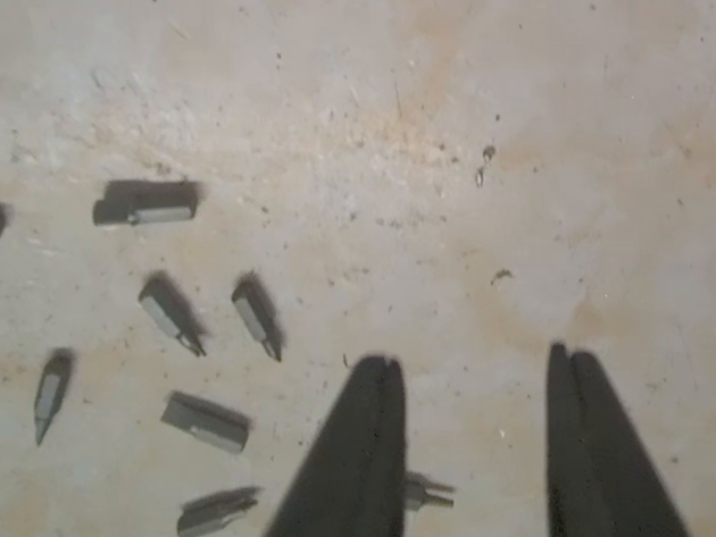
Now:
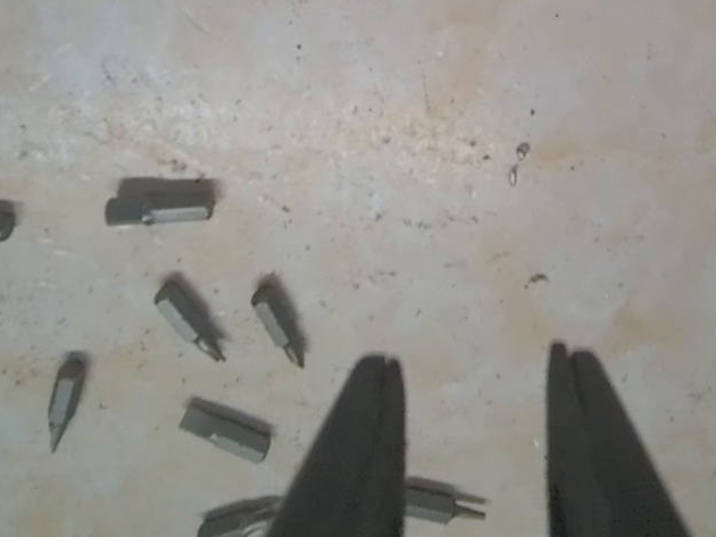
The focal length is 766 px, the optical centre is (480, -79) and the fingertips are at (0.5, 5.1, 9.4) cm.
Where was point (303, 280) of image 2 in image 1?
[280, 278]
